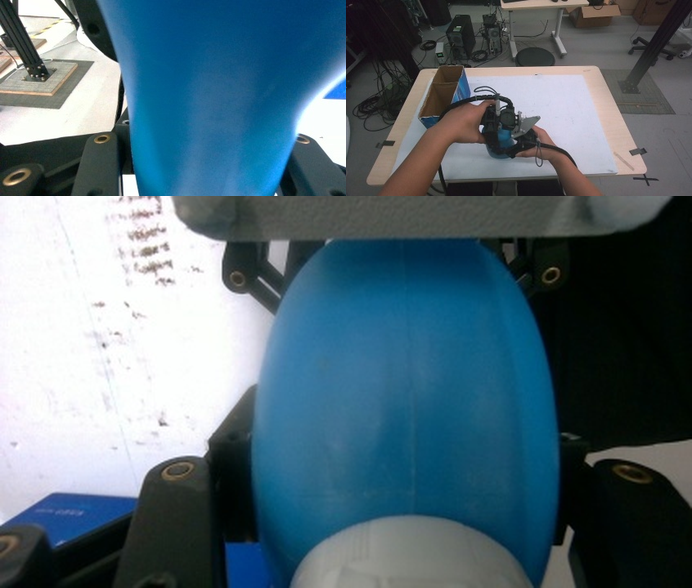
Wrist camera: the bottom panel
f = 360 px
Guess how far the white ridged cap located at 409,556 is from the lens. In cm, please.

about 5.1 cm

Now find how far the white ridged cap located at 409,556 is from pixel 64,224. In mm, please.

about 324 mm

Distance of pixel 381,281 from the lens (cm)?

about 6.7 cm

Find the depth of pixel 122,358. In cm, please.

about 28.3 cm

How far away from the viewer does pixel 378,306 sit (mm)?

about 66 mm

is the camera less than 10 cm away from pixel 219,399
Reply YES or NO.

NO

